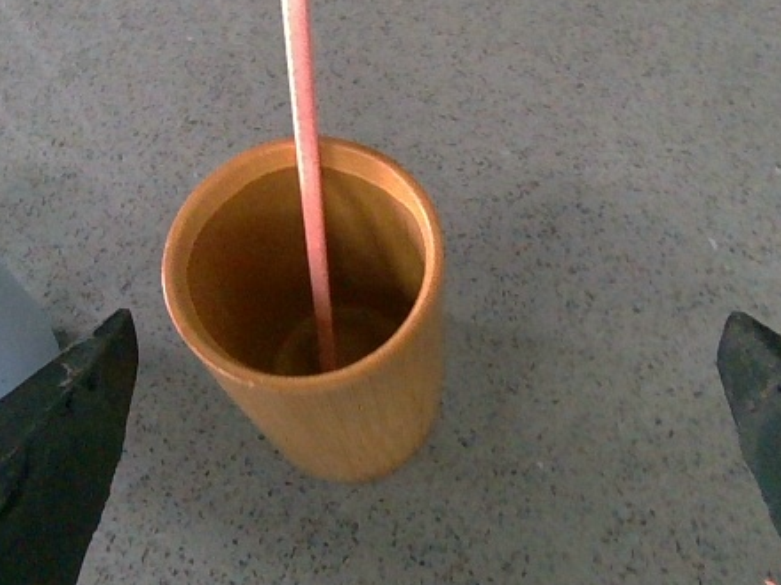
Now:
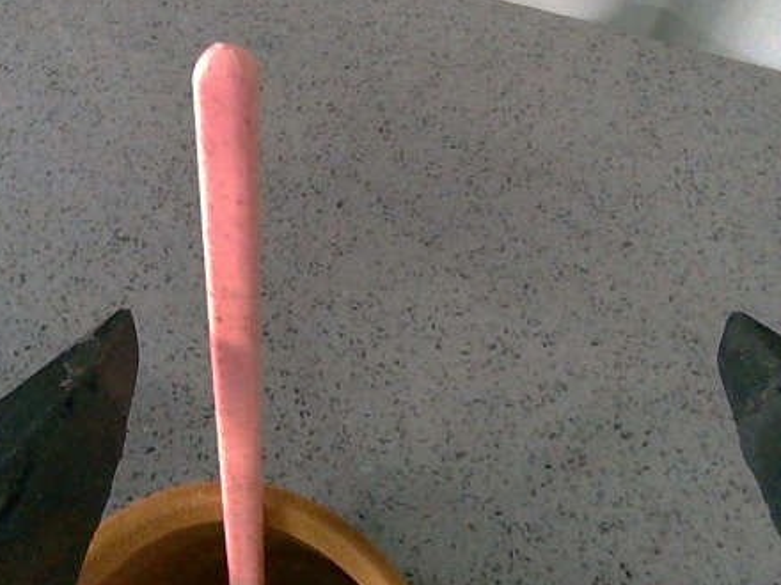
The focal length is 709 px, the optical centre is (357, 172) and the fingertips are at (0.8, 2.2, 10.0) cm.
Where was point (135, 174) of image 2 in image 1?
[196, 78]
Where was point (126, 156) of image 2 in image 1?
[187, 67]
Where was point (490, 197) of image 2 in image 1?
[471, 65]
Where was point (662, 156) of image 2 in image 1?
[604, 23]
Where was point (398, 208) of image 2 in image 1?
[401, 79]
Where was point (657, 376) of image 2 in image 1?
[607, 170]
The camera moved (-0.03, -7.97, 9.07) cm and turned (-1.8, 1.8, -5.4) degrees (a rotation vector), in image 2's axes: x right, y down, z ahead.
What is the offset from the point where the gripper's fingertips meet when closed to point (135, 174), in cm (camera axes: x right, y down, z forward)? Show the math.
Match in image 1: (196, 78)
Lens distortion: small
With the camera's turn undone = (196, 78) rotated by (1.8, -1.8, 5.4) degrees = (182, 38)
Disparity in y = 38 − 174 = -136 px
Pixels from centre = 38 − 172 = -134 px
Depth = (focal length × move down − pixels from centre × move ahead) / disparity = (709 × (-7.97) − (-134) × 9.07) / (-136) = (-5650.73 − (-1215.38)) / (-136) = -4435.35 / (-136) = 32.6 cm
Right of the camera = (x − centre x) × depth / focal length = (135 − 357) × 32.6 / 709 = -10.2 cm
Down from the camera = (y − centre y) × depth / focal length = (174 − 172) × 32.6 / 709 = 0.1 cm
Offset = (right, down, depth) − fingertips = (-10.2, 0.1, 32.6) − (0.8, 2.2, 10.0) = (-11.0, -2.1, 22.6) cm
Between the fingers? no
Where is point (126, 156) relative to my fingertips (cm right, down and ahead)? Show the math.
Match in image 1: (187, 67)
Lens distortion: small
With the camera's turn undone = (187, 67) rotated by (1.8, -1.8, 5.4) degrees = (174, 26)
Disparity in y = 26 − 156 = -130 px
Pixels from centre = 26 − 172 = -146 px
Depth = (focal length × move down − pixels from centre × move ahead) / disparity = (709 × (-7.97) − (-146) × 9.07) / (-130) = (-5650.73 − (-1324.22)) / (-130) = -4326.51 / (-130) = 33.3 cm
Right of the camera = (x − centre x) × depth / focal length = (126 − 357) × 33.3 / 709 = -10.8 cm
Down from the camera = (y − centre y) × depth / focal length = (156 − 172) × 33.3 / 709 = -0.8 cm
Offset = (right, down, depth) − fingertips = (-10.8, -0.8, 33.3) − (0.8, 2.2, 10.0) = (-11.6, -3.0, 23.3) cm
Between the fingers? no
